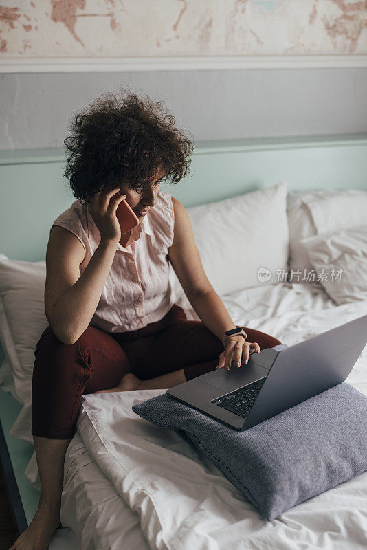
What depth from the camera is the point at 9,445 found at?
4.72 feet

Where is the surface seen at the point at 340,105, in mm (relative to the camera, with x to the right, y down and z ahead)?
(688, -742, 2355)

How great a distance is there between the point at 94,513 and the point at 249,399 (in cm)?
37

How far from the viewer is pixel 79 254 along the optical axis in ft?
4.19

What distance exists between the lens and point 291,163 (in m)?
2.25

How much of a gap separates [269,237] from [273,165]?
0.35 metres

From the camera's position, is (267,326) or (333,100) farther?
(333,100)

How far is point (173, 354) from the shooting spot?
1422mm

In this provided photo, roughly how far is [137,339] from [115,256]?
0.77ft

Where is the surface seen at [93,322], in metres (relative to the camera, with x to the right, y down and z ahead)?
(-0.23, 0.13, 1.41)

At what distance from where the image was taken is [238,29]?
210 cm

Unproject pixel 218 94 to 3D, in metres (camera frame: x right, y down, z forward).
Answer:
(0.14, -0.72, 2.15)

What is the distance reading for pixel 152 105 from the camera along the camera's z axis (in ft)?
4.44

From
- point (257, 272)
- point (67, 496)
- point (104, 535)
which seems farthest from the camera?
point (257, 272)

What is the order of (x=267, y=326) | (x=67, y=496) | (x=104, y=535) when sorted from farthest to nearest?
(x=267, y=326), (x=67, y=496), (x=104, y=535)

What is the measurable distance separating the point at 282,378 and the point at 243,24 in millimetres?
1641

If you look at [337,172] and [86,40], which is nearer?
[86,40]

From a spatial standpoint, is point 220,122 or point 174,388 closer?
point 174,388

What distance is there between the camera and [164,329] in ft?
4.93

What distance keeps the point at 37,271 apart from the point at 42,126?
0.59 m

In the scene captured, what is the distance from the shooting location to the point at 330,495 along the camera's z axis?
929 mm

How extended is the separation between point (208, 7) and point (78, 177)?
115cm

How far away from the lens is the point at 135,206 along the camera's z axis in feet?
4.21
